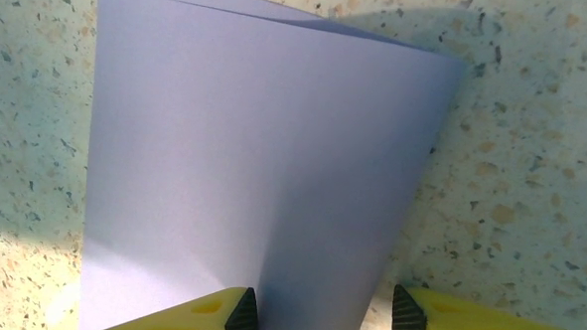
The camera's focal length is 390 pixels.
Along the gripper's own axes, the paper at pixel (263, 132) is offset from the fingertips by 0.015 meters left, 0.037 meters up and 0.019 meters forward.
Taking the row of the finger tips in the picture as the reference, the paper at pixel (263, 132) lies above it.
